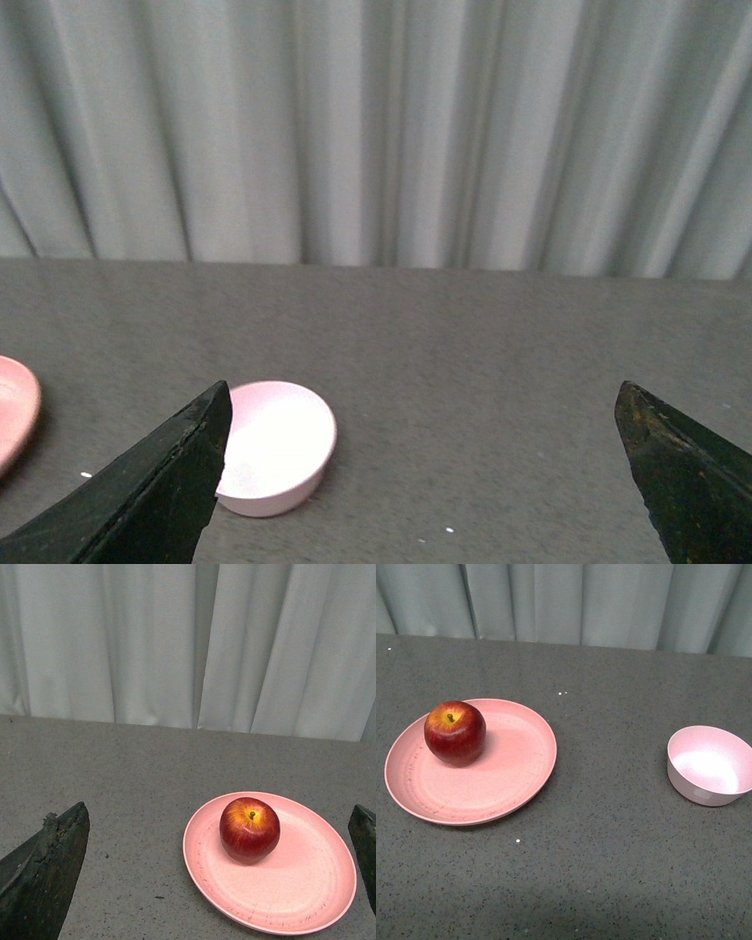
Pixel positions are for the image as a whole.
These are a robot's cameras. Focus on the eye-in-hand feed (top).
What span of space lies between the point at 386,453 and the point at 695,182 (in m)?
0.591

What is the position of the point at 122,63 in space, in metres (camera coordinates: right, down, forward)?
(-0.304, -0.268, 0.555)

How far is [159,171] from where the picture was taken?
0.639 meters

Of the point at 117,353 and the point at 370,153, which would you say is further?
the point at 370,153

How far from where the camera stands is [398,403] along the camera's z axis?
48.6cm

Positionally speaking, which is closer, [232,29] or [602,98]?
[232,29]

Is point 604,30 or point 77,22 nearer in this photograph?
point 77,22

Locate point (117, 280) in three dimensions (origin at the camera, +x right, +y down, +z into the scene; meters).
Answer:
(-0.369, -0.009, 0.664)

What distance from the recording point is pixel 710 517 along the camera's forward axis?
74 millimetres

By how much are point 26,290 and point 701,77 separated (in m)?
0.950

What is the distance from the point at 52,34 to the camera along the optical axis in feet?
1.815

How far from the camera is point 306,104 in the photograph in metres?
0.624

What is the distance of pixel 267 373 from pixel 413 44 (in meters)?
0.446

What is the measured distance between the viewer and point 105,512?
0.064 meters

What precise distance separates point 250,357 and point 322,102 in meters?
0.343

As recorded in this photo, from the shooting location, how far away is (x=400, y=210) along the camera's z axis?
0.721m

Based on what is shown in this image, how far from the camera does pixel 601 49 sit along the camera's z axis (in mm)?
609

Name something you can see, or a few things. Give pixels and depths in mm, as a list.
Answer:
- bowl (276, 446): 428 mm
